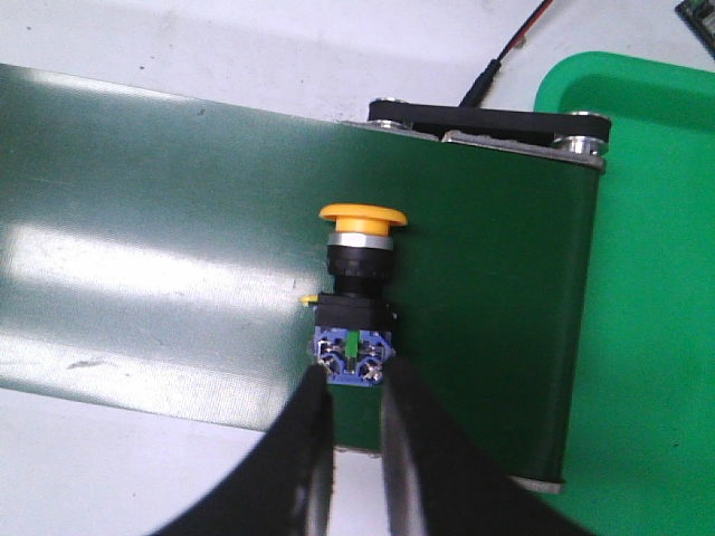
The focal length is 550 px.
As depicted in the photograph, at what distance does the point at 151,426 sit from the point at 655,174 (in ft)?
1.06

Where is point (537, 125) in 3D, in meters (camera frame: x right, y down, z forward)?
(0.088, -0.062, 0.266)

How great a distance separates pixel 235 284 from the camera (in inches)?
9.76

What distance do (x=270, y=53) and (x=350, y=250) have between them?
0.16 metres

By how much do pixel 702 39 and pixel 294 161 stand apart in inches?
10.44

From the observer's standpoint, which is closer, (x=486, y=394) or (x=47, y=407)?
(x=486, y=394)

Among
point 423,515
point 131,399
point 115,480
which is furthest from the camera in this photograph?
point 115,480

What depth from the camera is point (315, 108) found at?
33.1cm

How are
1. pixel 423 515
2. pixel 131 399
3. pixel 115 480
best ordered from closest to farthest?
pixel 423 515 < pixel 131 399 < pixel 115 480

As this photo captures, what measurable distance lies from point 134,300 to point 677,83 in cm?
30.2

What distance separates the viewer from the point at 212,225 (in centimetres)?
25.0

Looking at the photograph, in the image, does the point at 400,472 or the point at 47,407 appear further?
the point at 47,407

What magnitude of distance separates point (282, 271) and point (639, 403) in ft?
0.71

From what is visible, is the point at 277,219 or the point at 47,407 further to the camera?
the point at 47,407

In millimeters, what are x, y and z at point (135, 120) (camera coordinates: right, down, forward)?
(-100, -62, 253)

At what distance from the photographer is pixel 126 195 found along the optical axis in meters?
0.25

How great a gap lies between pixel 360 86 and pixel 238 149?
111mm

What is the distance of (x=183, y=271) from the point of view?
24.7 centimetres

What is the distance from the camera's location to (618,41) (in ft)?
1.11

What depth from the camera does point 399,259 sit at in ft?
0.83

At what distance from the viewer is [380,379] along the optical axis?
223mm

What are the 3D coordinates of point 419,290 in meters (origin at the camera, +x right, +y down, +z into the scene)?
(0.030, 0.016, 0.251)

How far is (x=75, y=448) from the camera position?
0.30 metres
